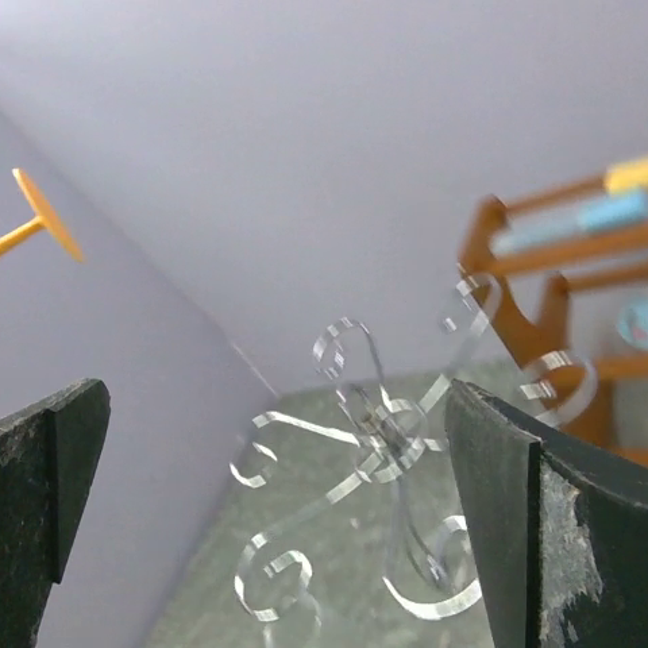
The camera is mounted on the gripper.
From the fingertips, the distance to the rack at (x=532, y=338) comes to 0.447 meters.
